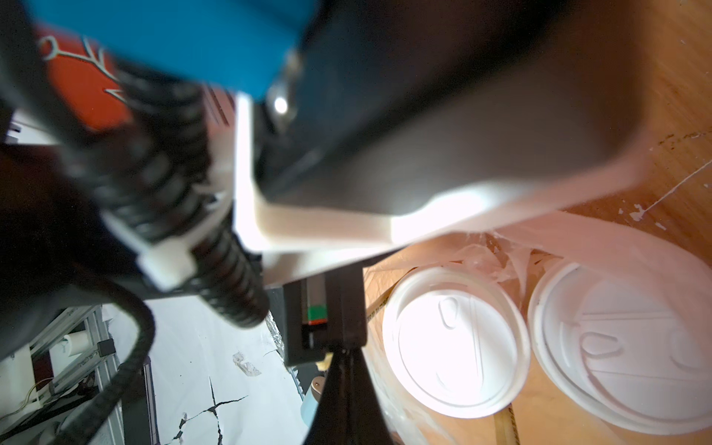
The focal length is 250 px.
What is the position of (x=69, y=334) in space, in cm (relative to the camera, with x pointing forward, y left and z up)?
(56.4, 63.1, -24.9)

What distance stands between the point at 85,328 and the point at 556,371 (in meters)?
0.845

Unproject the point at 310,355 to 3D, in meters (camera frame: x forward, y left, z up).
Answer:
(0.092, 0.014, -0.048)

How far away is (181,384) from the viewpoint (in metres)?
0.459

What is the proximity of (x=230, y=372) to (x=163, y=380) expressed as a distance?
0.541 feet

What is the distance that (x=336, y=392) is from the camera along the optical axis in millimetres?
71

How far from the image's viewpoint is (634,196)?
0.268 m

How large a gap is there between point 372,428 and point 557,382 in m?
0.150

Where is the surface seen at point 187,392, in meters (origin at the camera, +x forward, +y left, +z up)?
(0.452, 0.293, -0.297)

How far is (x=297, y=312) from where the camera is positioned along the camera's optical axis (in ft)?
0.308

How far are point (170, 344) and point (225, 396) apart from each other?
0.504 ft

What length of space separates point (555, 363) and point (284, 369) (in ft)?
1.186

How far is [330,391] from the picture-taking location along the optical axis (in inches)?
2.80

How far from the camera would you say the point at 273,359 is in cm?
39.8

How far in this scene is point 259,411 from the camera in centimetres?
40.0

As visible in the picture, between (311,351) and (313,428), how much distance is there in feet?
0.106

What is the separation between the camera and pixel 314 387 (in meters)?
0.335

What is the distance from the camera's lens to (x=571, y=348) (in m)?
0.140
